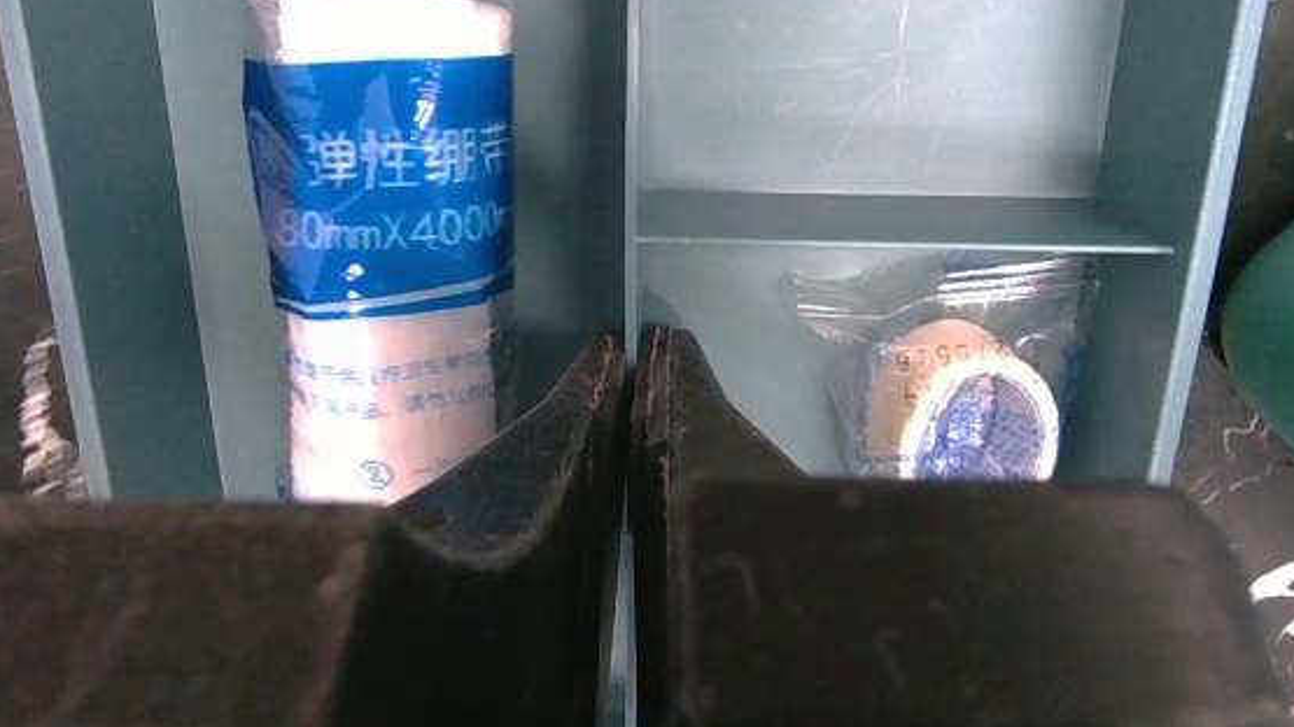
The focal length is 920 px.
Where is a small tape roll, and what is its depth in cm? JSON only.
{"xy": [957, 406], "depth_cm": 13.7}
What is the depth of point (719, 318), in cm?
16.5
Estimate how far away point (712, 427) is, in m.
0.098
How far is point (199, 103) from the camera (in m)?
0.146
